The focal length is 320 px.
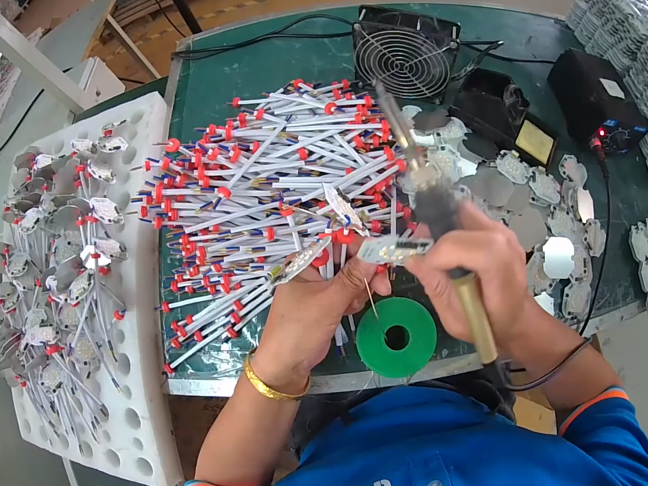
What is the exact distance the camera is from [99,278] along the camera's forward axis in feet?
1.02

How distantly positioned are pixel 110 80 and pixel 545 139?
906 millimetres

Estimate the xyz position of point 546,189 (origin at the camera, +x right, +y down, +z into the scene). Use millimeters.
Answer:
(271, -67, 317)

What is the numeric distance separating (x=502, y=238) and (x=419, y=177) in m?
0.22

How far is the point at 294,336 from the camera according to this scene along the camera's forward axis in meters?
0.21

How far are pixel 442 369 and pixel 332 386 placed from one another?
120 millimetres

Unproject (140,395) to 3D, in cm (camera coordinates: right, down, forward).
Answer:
(-21.4, 17.7, 29.7)

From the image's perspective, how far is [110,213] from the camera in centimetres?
33.4

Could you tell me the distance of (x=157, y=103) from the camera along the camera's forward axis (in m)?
0.40

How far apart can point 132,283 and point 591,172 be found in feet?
2.08

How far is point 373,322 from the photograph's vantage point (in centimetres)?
26.2

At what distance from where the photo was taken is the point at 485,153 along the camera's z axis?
340mm

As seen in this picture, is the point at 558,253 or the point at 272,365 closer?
the point at 272,365

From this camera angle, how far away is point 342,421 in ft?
1.25

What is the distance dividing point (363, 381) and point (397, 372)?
76 mm

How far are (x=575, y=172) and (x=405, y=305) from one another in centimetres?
33.5

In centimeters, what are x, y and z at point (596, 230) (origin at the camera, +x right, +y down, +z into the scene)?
(36.8, -1.9, 31.4)

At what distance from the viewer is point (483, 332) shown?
17.2 cm

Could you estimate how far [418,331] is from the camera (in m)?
0.26
